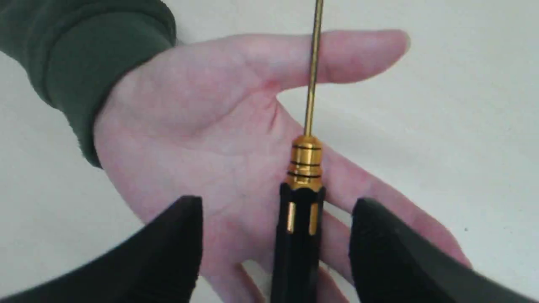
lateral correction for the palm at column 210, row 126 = left
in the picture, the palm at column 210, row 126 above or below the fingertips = above
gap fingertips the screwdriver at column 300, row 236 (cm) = 2.0
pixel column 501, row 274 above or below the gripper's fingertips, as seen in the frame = below
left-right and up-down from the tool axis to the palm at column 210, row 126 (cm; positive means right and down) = -2.6, -2.1
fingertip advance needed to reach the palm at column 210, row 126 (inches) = 1.4
